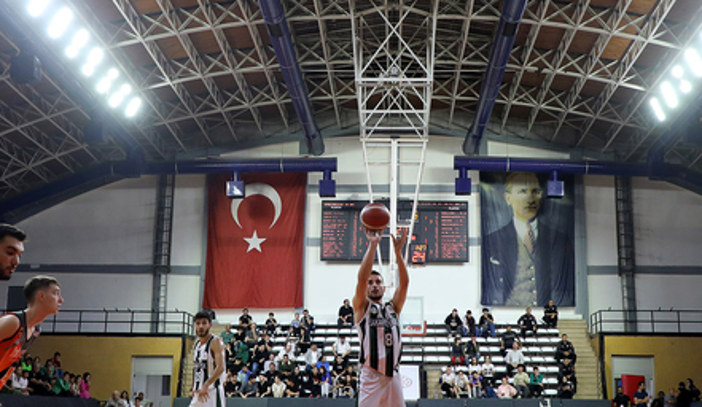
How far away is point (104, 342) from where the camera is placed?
97.4 feet

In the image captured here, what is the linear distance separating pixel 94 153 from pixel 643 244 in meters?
19.4

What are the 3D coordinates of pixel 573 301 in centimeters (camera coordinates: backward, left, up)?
(-3041, -744, -325)

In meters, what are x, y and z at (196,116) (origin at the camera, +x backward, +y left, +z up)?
(-29.73, 5.04, 2.85)

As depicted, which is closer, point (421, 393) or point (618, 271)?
point (421, 393)

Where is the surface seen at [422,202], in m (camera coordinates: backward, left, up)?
(-30.91, -2.44, 0.04)

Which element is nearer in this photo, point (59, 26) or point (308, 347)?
point (59, 26)

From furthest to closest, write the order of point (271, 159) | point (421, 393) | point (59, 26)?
point (271, 159) > point (421, 393) > point (59, 26)

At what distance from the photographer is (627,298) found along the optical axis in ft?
101

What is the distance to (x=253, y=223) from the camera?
3133 cm

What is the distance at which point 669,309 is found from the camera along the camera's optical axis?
101ft

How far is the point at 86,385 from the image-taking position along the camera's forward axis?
87.6ft

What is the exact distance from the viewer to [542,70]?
84.4ft

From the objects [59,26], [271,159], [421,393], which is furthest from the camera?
[271,159]

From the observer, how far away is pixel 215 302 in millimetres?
30820

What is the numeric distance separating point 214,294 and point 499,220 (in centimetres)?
991

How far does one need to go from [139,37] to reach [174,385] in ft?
39.2

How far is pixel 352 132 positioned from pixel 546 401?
12622 mm

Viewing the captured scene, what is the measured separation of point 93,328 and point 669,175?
20.0m

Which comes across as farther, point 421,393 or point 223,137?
point 223,137

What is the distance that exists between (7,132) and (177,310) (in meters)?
7.71

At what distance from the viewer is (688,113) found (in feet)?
79.7

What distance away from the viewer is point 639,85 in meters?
25.3
